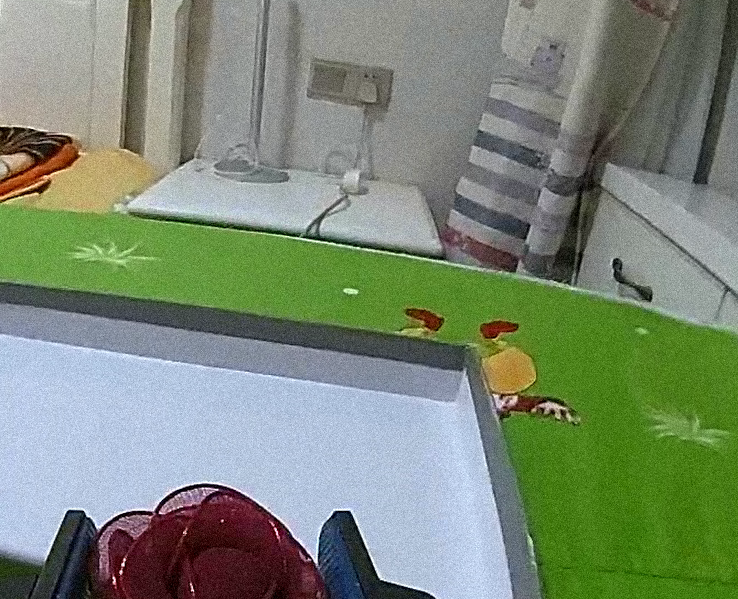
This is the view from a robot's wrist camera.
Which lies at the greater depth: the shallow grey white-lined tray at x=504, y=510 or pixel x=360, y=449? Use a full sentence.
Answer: Out of the shallow grey white-lined tray at x=504, y=510 and pixel x=360, y=449, the one further from the camera is pixel x=360, y=449.
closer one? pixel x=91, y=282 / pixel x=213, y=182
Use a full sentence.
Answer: Between pixel x=91, y=282 and pixel x=213, y=182, the one more in the foreground is pixel x=91, y=282.
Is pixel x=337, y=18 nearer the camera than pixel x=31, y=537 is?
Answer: Nope
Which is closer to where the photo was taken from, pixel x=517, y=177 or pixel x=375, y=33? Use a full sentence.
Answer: Between pixel x=517, y=177 and pixel x=375, y=33, the one closer to the camera is pixel x=517, y=177.
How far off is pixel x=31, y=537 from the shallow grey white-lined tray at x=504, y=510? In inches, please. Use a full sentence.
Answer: The 3D distance between the shallow grey white-lined tray at x=504, y=510 and pixel x=31, y=537 comes to 6.5 inches.
